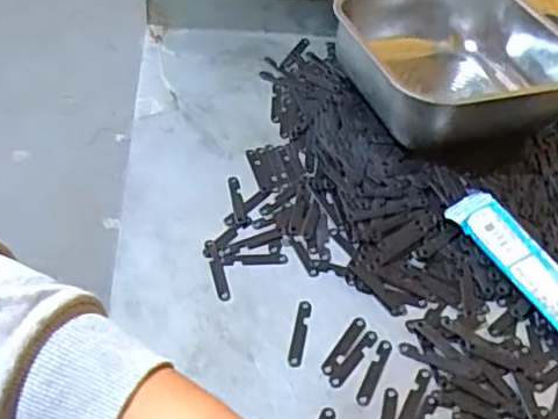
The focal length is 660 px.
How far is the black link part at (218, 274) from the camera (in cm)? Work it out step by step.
Opposite edges: (207, 241), (227, 301)
Real span ~ 4.5 cm
Span in pixels = sqrt((227 - 207)**2 + (301 - 241)**2) = 63 px
Depth = focal length * real span / span in pixels = 660 * 4.5 / 63 = 47.1 cm
